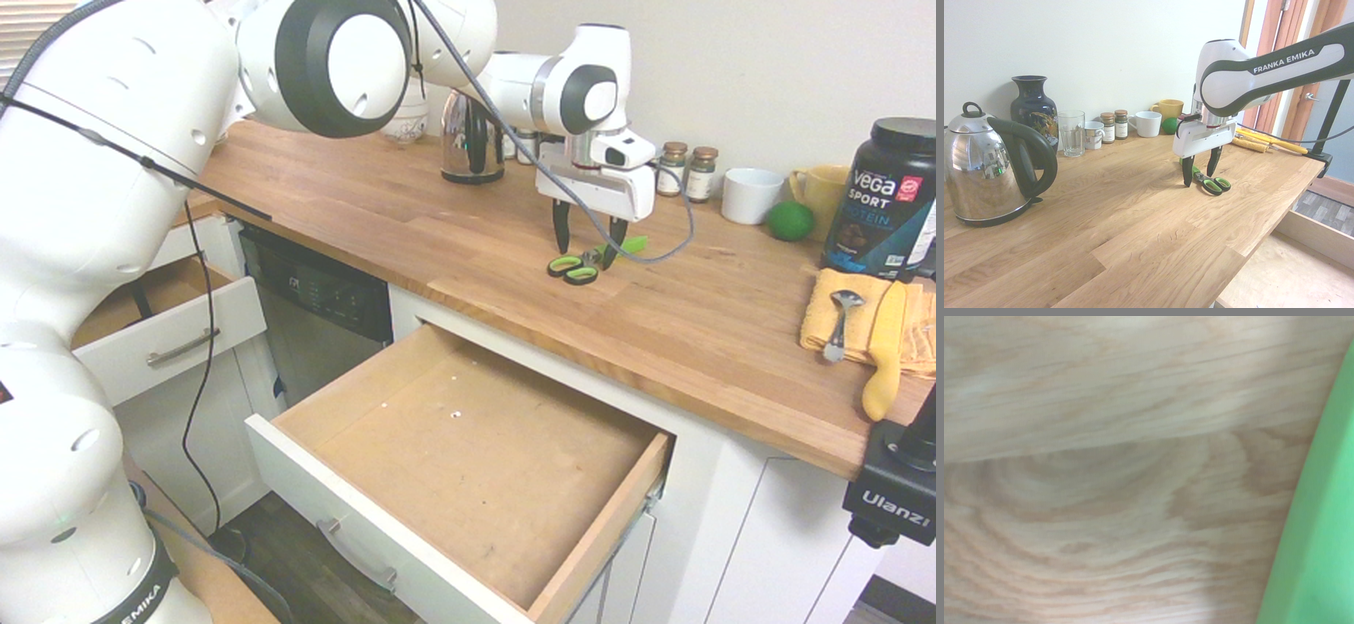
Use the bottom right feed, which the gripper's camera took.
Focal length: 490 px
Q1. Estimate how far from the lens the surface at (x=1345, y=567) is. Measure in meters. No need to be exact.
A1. roughly 0.13 meters

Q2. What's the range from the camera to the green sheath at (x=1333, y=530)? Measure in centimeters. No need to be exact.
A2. roughly 13 centimeters

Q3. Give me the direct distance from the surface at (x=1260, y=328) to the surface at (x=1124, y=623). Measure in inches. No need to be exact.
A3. roughly 4 inches

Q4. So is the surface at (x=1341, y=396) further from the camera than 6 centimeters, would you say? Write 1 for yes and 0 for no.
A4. 1

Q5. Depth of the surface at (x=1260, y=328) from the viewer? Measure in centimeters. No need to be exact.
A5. roughly 16 centimeters

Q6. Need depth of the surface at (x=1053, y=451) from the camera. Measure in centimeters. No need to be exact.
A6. roughly 15 centimeters

